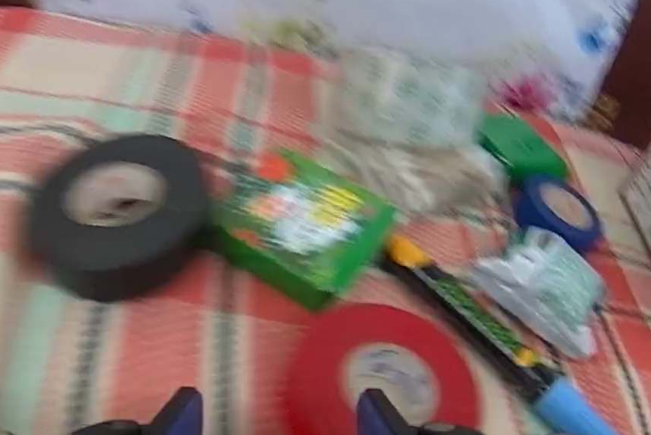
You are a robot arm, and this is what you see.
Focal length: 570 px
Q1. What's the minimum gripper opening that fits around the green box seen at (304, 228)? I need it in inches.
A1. Around 2.6 in, I'd say.

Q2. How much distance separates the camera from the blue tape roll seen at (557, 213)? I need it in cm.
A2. It's about 29.5 cm away.

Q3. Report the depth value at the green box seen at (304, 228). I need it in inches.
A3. The camera is 9.1 in from the green box seen at (304, 228).

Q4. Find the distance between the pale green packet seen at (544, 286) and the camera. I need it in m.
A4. The pale green packet seen at (544, 286) sits about 0.231 m away.

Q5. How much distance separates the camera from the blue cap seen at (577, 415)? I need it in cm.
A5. The depth is 19.9 cm.

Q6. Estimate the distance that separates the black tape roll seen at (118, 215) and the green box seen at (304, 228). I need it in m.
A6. Around 0.074 m.

